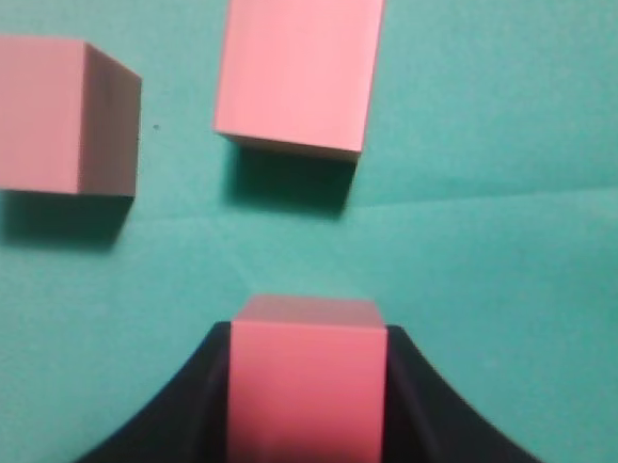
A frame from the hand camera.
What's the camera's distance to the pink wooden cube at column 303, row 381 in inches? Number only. 4.0
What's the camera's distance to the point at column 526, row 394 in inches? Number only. 5.1
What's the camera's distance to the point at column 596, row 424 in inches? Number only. 5.1
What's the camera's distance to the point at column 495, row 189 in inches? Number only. 5.0
